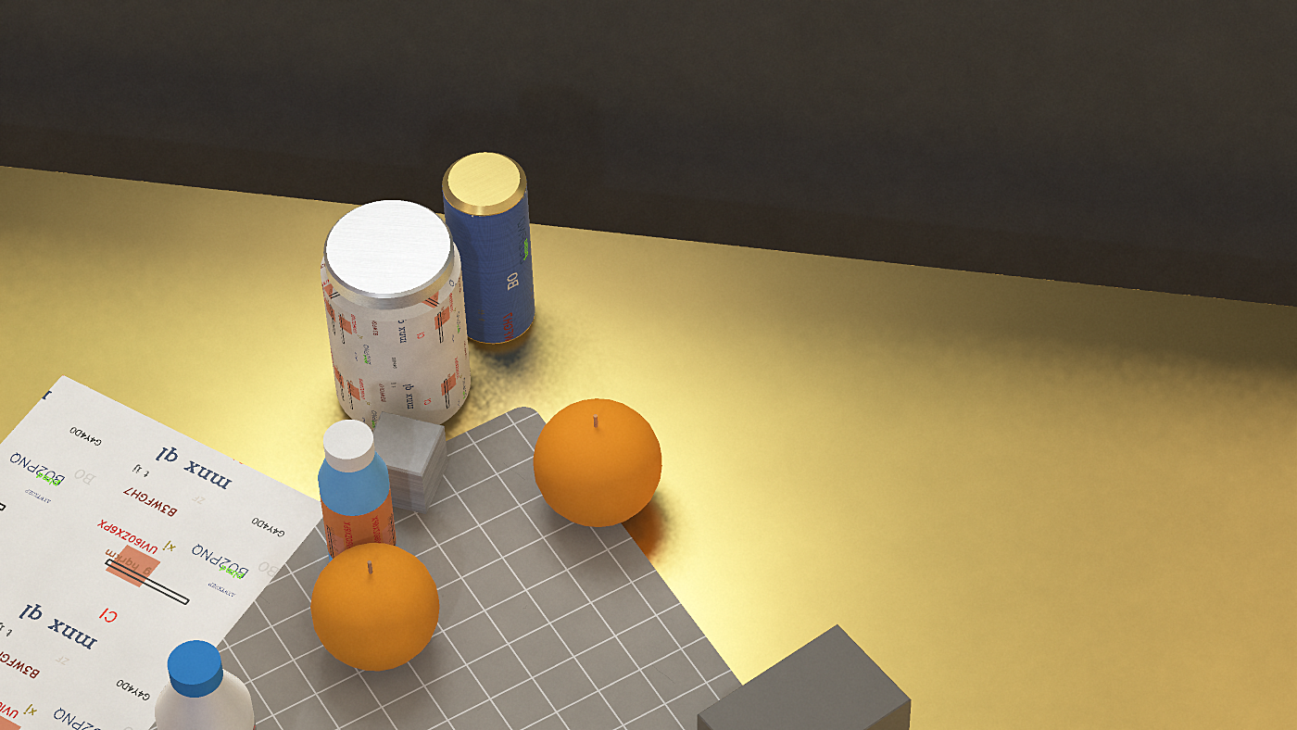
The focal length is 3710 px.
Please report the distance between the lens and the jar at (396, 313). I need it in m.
Depth: 2.26 m.
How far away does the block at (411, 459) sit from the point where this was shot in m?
The depth is 2.29 m.
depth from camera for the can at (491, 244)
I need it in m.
2.32 m or so.
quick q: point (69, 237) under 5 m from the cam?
Yes
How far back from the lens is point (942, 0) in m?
It's 2.39 m away.
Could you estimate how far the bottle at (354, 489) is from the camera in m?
2.22 m or so.
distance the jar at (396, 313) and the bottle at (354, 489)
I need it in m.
The distance is about 0.12 m.
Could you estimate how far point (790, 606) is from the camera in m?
Looks like 2.27 m.
